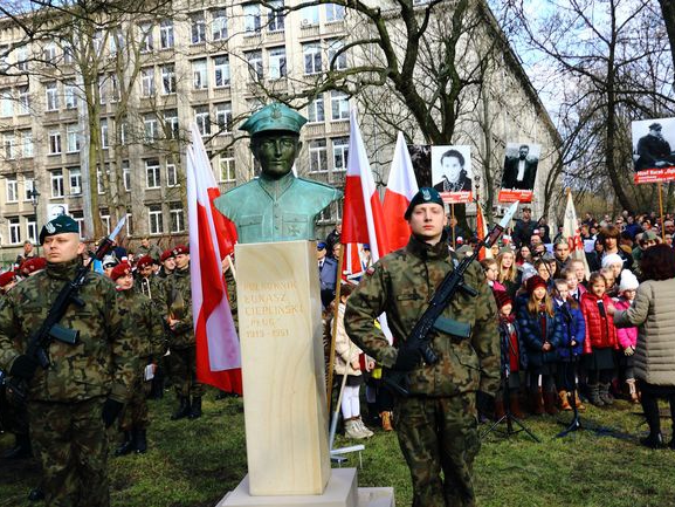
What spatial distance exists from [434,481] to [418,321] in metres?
1.00

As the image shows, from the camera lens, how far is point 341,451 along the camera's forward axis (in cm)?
554

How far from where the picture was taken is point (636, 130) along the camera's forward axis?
1258 cm

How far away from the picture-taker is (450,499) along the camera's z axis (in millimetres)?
4050

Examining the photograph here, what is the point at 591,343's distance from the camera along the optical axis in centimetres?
787

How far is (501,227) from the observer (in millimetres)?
4323

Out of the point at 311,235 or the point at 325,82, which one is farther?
the point at 325,82

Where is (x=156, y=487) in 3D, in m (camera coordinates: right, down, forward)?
(-1.65, 2.13, 5.94)

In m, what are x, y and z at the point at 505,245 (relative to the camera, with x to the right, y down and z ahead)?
(2.73, -0.13, 10.61)

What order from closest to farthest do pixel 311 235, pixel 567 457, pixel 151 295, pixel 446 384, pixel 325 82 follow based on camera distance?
pixel 446 384, pixel 311 235, pixel 567 457, pixel 151 295, pixel 325 82

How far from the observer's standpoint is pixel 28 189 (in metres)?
45.8

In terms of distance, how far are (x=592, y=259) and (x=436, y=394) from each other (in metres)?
9.76

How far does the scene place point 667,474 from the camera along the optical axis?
5615mm

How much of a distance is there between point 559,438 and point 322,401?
3408 millimetres

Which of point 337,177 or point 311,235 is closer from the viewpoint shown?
point 311,235

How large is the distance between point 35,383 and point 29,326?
0.39m

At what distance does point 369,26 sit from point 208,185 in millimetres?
21797

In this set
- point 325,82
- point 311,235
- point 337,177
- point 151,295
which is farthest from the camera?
point 337,177

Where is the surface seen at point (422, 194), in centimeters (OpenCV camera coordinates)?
(53, -36, 407)

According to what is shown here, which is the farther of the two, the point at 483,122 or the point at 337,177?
the point at 337,177

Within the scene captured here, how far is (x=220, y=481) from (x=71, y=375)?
2.21 metres

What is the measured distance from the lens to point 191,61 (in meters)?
41.6

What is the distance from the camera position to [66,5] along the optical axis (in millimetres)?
10668
